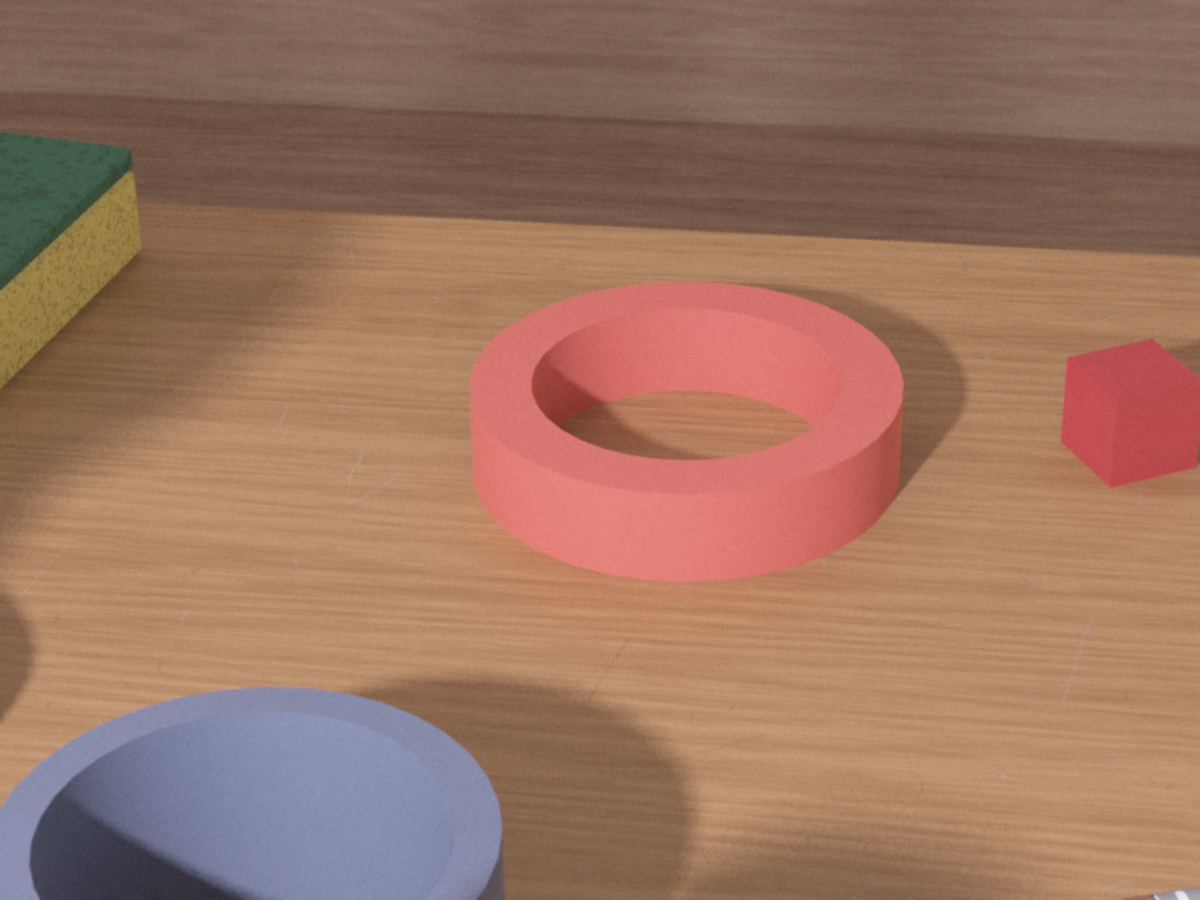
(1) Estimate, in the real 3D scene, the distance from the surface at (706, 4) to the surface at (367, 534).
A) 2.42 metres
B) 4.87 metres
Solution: A) 2.42 metres
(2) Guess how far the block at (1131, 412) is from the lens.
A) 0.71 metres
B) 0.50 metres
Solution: A) 0.71 metres
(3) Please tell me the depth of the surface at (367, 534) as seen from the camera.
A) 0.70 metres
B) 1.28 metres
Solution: A) 0.70 metres
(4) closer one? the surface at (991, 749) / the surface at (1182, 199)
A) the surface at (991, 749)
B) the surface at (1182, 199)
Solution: A) the surface at (991, 749)
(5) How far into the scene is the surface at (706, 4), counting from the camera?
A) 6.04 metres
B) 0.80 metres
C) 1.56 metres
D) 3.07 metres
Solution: D) 3.07 metres
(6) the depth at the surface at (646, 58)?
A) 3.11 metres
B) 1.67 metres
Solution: A) 3.11 metres
